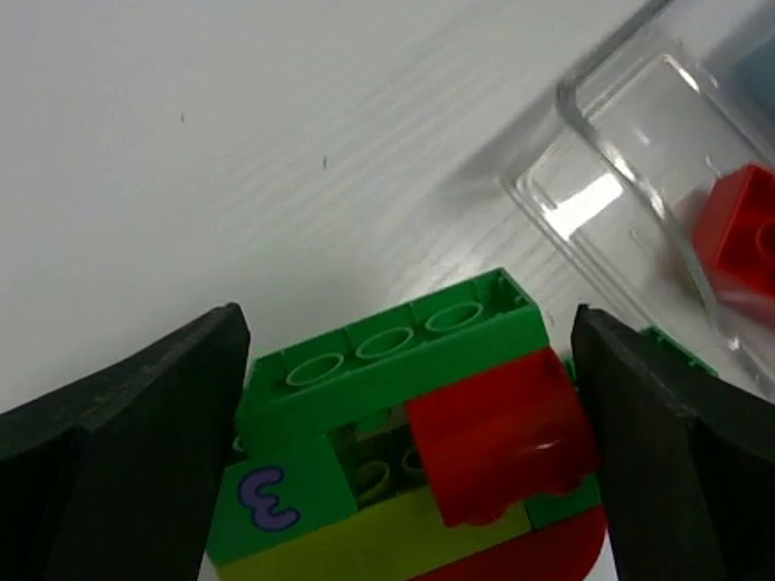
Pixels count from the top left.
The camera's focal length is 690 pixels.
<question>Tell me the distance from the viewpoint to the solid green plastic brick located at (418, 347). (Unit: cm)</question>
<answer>approximately 12.4 cm</answer>
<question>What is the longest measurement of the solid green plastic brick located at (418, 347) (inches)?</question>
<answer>approximately 2.2 in</answer>
